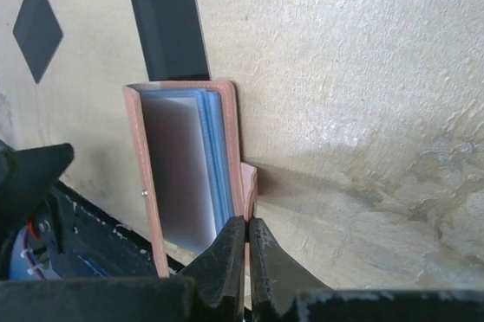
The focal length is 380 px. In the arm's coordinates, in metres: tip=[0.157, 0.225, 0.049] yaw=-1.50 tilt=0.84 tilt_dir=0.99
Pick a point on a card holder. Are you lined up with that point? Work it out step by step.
Card holder: at (199, 181)
Spot straight below the gripper: (307, 196)
Offset right in the picture ≈ -0.061 m
Offset up in the picture ≈ -0.005 m, ignoring height (the point only appears above the landing spot because of the viewpoint)
Picture right, in the arm's axes = (cos(yaw), sin(yaw)) = (cos(-1.50), sin(-1.50)) = (0.071, -0.997)
Picture up, in the arm's axes = (-sin(yaw), cos(yaw)) = (0.997, 0.071)
Move = offset right · picture right + offset up · picture up = -0.061 · (0.071, -0.997) + (-0.005) · (0.997, 0.071) = (-0.009, 0.060) m
New position = tip + move = (0.157, 0.225) + (-0.009, 0.060) = (0.148, 0.285) m
Distance to move = √((-0.009)² + 0.060²) = 0.061 m
Lined up (within 0.02 m)? 0.061 ≥ 0.02, so no
